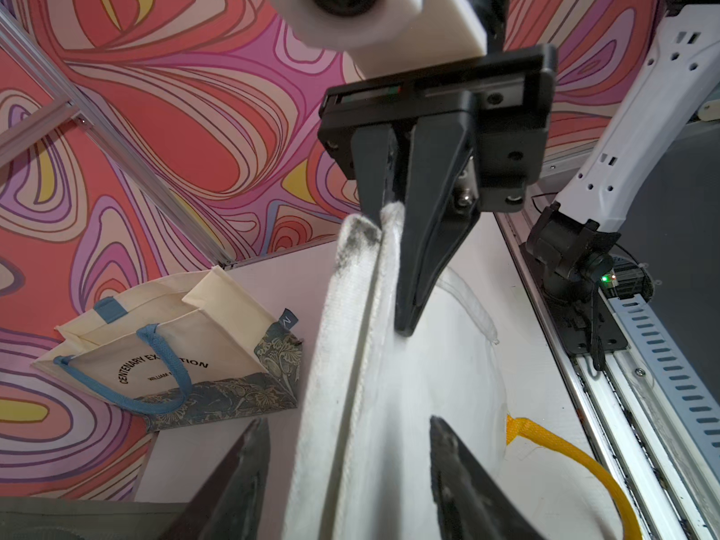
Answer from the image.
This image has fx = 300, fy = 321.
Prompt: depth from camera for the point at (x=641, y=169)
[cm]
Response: About 33.9 centimeters.

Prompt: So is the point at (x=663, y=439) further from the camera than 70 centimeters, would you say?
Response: nope

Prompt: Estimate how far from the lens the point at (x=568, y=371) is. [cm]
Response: Somewhere near 41.9 centimeters.

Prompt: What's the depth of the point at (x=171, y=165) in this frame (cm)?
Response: 67.8 centimeters from the camera.

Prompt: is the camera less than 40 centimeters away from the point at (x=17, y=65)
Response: nope

